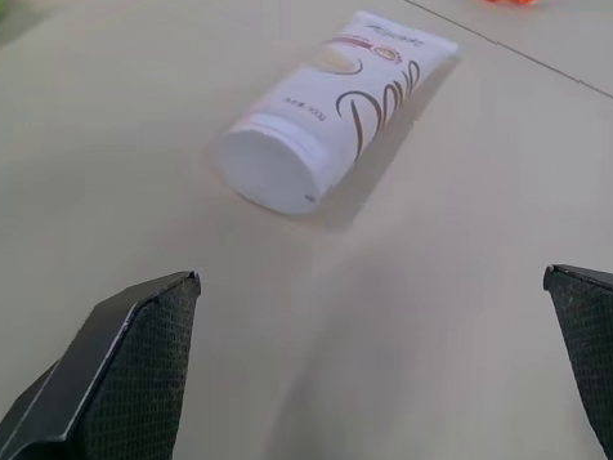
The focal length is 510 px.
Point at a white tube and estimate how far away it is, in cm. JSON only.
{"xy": [296, 143], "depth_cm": 16.4}
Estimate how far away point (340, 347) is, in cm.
15.3
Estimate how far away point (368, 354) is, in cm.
15.3
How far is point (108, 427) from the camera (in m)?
0.062
